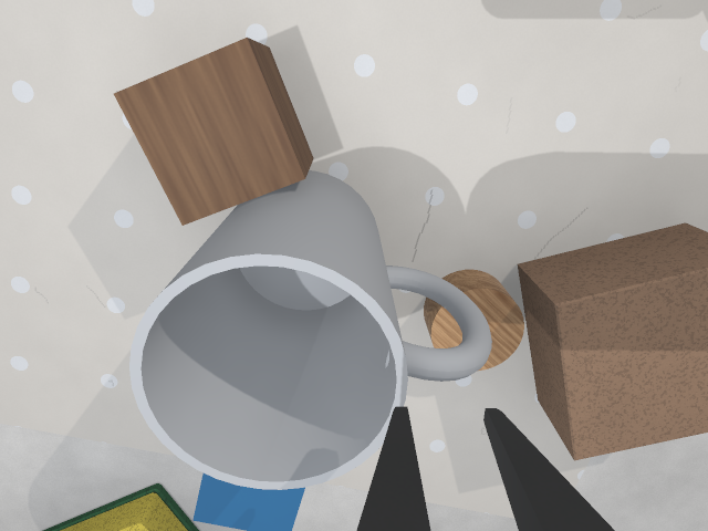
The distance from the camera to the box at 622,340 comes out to 20 cm.
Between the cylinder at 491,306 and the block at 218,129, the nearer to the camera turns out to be the block.
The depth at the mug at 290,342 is 21 cm.
